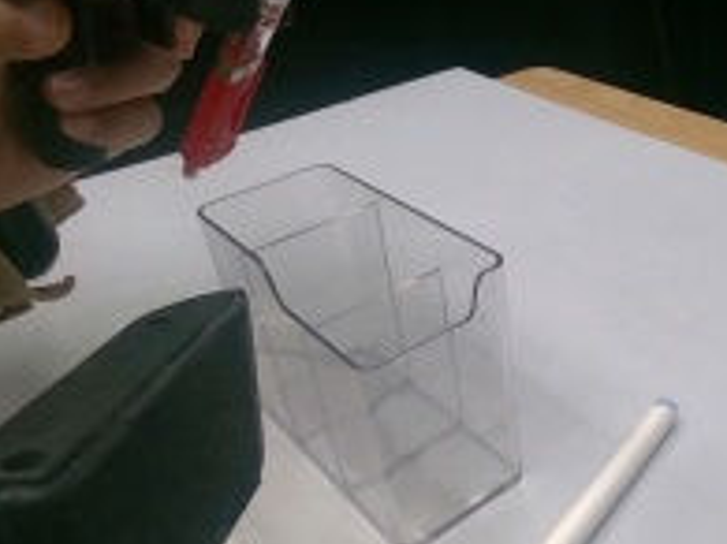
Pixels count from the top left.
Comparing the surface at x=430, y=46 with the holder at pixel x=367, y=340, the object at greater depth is the surface at x=430, y=46.
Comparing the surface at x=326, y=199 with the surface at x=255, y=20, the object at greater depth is the surface at x=326, y=199.
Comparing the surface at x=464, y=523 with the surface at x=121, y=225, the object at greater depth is the surface at x=121, y=225.
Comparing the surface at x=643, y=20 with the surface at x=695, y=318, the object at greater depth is the surface at x=643, y=20.
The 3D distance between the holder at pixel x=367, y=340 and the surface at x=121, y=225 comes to 33.8 centimeters.
